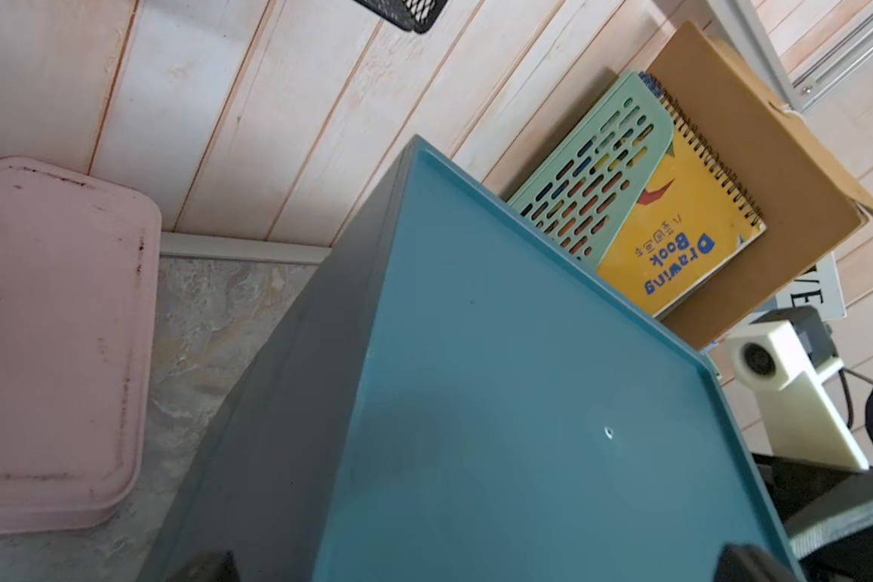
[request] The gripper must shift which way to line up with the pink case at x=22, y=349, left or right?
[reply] Left
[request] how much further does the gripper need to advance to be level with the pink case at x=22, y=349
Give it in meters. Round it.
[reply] 0.15m
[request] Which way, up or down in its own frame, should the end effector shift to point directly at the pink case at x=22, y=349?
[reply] Down
